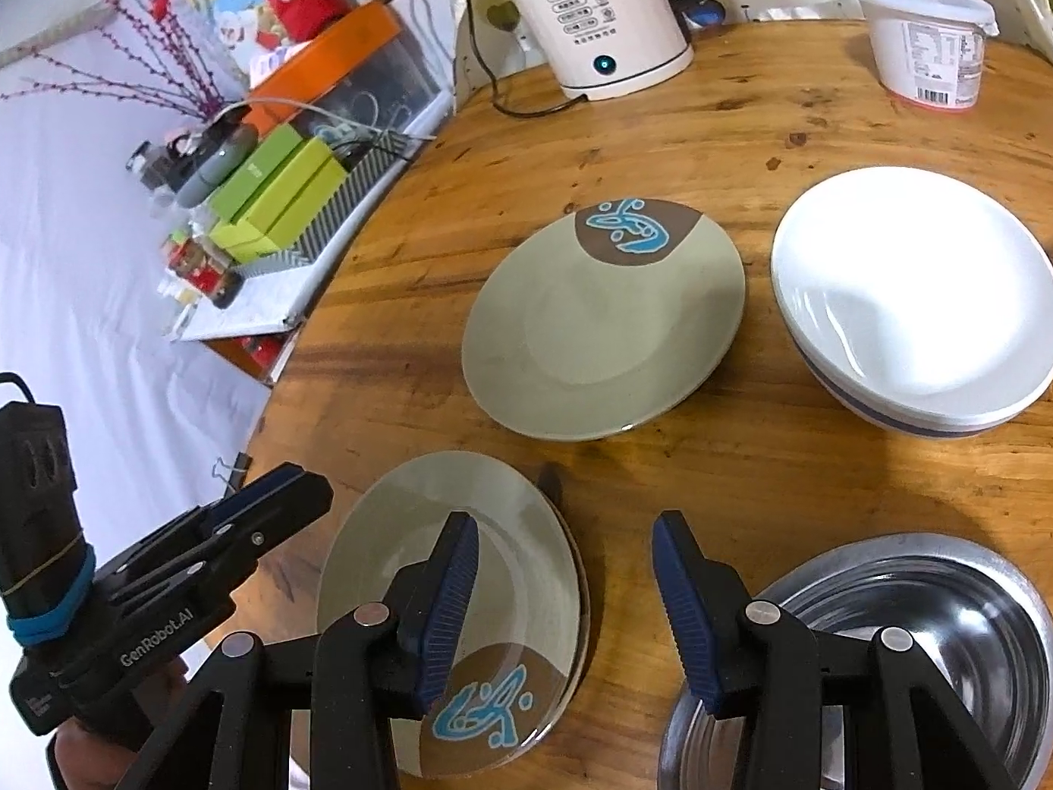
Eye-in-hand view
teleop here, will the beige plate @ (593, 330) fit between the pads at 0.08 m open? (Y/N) N
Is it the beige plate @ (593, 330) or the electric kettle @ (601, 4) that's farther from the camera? The electric kettle
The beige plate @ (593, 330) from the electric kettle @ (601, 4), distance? Roughly 0.306 m
